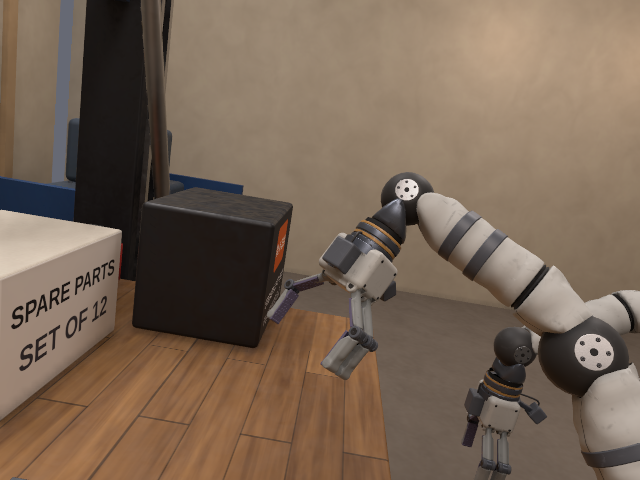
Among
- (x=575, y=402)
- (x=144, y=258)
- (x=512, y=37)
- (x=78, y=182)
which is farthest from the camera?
(x=512, y=37)

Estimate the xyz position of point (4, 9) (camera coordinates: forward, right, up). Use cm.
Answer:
(381.9, -239.0, 174.6)

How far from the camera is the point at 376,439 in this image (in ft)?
3.683

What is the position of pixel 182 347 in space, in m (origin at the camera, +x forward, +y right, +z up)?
(1.414, -0.386, -0.302)

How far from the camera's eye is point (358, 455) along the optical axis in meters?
1.055

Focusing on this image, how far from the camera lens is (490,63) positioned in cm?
484.1

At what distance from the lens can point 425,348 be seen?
387.4 centimetres

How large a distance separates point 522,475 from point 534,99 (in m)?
3.648

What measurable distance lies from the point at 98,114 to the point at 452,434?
7.752ft

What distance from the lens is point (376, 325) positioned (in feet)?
13.773

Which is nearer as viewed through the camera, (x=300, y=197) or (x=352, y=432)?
(x=352, y=432)

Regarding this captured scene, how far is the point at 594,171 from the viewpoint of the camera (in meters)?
4.977

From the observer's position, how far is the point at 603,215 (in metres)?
5.054

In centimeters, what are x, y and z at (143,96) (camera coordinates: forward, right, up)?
(209.4, -73.3, 59.6)

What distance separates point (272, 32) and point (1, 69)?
7.698 feet

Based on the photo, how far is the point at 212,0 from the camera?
488.0cm

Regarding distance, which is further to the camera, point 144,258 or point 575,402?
point 144,258

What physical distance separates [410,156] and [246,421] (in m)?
4.268

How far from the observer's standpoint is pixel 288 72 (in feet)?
16.298

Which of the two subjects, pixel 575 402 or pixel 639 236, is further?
pixel 639 236

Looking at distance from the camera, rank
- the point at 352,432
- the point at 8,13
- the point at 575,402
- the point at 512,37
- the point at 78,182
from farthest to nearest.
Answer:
the point at 512,37
the point at 8,13
the point at 78,182
the point at 352,432
the point at 575,402

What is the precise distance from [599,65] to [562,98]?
43.6 cm

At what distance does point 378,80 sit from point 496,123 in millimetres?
1232
